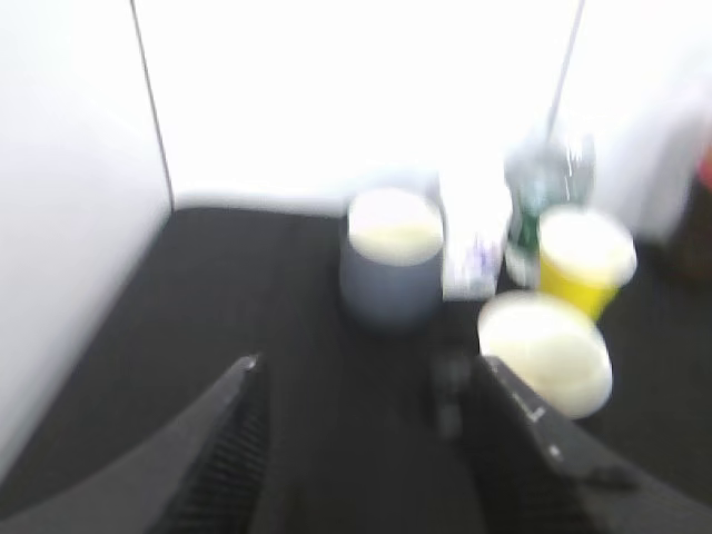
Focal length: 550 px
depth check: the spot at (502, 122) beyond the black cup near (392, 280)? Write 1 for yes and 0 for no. 1
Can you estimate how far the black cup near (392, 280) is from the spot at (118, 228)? About 26.6 cm.
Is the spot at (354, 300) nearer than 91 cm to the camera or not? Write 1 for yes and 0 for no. 1
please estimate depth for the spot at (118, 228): About 51.3 cm.
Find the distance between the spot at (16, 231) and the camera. About 38.7 cm.
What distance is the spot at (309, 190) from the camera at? About 60.7 cm.
